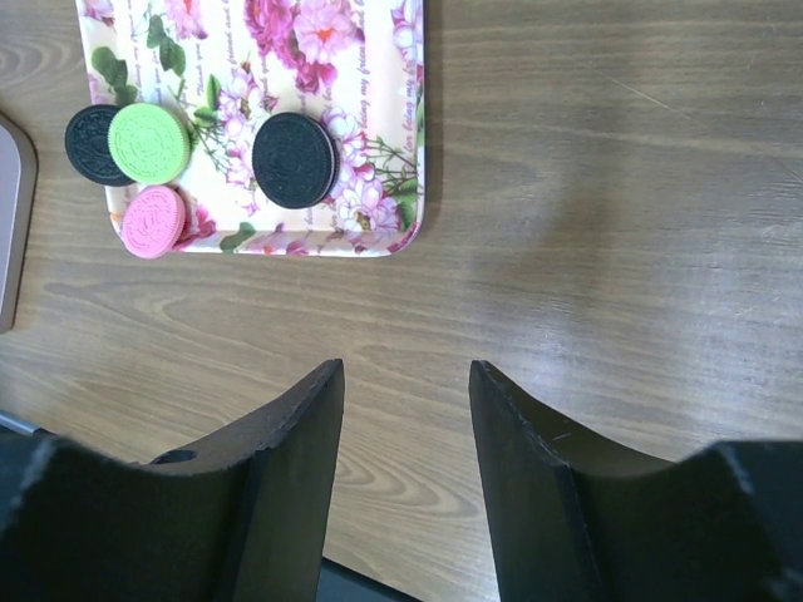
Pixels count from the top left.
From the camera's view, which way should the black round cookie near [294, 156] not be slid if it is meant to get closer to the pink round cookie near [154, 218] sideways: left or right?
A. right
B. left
A. right
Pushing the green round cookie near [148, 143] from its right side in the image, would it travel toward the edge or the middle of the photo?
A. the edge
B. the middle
A. the edge
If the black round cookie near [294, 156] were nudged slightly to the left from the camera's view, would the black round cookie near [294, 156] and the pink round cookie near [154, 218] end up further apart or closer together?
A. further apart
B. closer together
B. closer together
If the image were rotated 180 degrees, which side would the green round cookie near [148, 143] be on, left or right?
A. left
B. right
B. right
